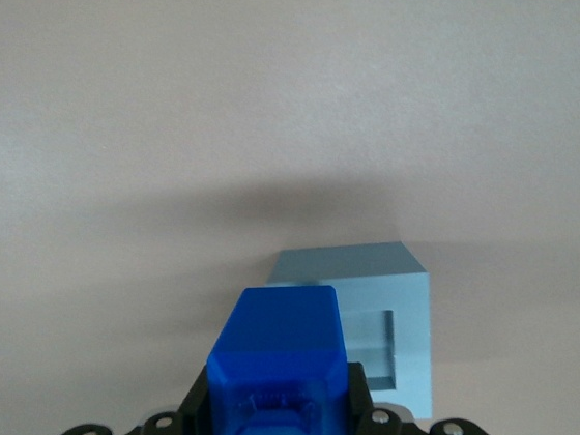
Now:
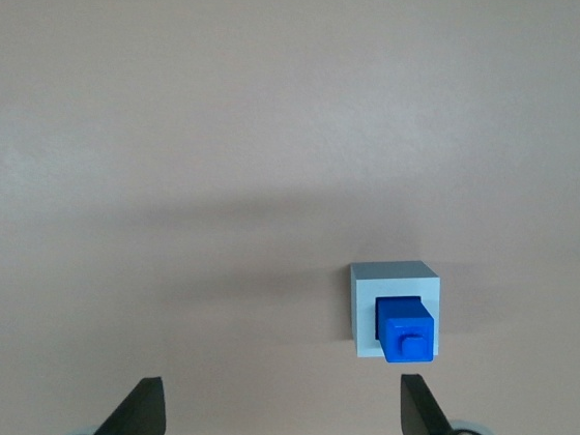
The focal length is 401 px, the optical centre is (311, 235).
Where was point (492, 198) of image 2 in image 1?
[521, 130]
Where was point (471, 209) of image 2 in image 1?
[485, 152]
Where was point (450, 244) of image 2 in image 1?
[449, 214]
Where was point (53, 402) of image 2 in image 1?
out of view
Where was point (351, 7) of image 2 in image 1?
out of view
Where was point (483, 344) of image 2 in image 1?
[508, 377]
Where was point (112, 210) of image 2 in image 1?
out of view
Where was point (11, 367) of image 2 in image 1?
out of view
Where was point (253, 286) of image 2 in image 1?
[126, 293]
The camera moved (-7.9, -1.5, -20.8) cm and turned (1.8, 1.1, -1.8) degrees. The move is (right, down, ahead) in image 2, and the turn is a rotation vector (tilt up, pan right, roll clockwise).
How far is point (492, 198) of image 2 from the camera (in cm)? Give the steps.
Same point in image 1: (521, 130)
Lens distortion: small
Without the rotation = (521, 130) rotated by (-1.8, -1.1, 1.8) degrees = (513, 151)
Disparity in y = 151 - 198 = -47 px
Pixels from centre = 151 - 235 = -84 px
Depth = (focal length * move down - pixels from centre * move ahead) / disparity = (401 * (-1.5) - (-84) * (-20.8)) / (-47) = (-601.5 - 1747.2) / (-47) = -2348.7 / (-47) = 50.0 cm
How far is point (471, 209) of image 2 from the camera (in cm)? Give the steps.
Same point in image 1: (485, 152)
Lens distortion: small
Without the rotation = (485, 152) rotated by (-1.8, -1.1, 1.8) degrees = (477, 171)
Disparity in y = 171 - 209 = -38 px
Pixels from centre = 171 - 235 = -64 px
Depth = (focal length * move down - pixels from centre * move ahead) / disparity = (401 * (-1.5) - (-64) * (-20.8)) / (-38) = (-601.5 - 1331.2) / (-38) = -1932.7 / (-38) = 50.9 cm
